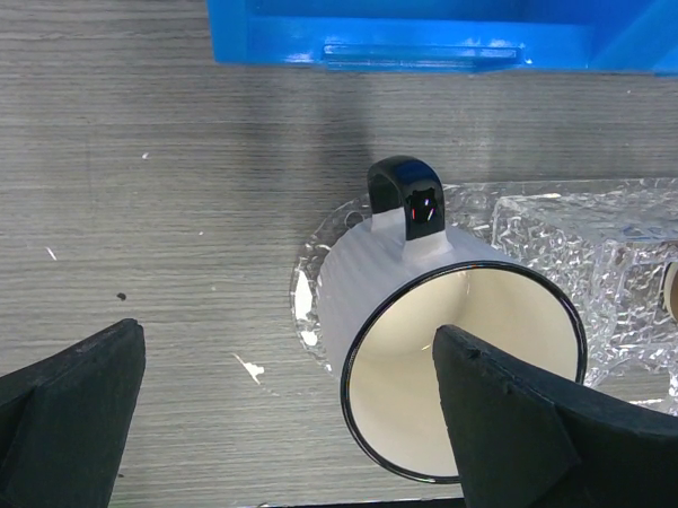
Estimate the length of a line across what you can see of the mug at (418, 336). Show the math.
Physical size ≈ 7.7 cm
Opposite edges: (344, 415), (498, 251)
Size in pixels = √((498 - 344)² + (415 - 251)²) = 225 px
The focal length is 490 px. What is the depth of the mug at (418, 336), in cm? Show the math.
Distance = focal length × physical size / size in pixels = 490 × 7.7 / 225 = 16.8 cm
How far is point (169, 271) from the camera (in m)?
0.253
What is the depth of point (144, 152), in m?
0.233
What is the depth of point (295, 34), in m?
0.171
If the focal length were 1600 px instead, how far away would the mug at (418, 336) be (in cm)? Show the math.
Distance = focal length × physical size / size in pixels = 1600 × 7.7 / 225 = 54.8 cm
